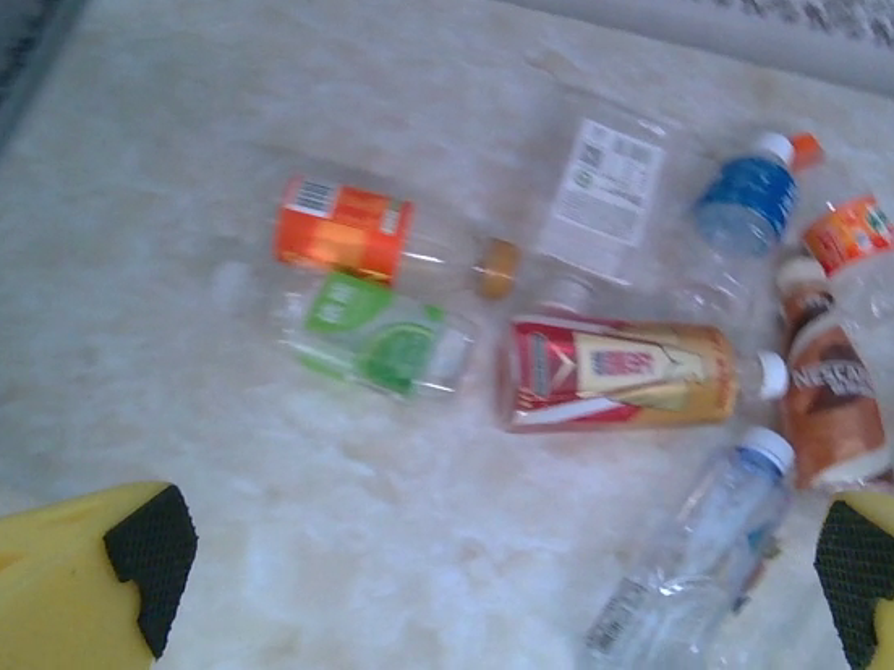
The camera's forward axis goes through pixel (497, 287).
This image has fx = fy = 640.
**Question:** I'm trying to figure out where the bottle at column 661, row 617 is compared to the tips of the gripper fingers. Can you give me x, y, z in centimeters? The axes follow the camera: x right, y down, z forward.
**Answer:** (9.8, 16.6, 28.9)

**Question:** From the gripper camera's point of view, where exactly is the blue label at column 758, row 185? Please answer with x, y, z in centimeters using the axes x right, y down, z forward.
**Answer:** (18.0, -7.0, 43.9)

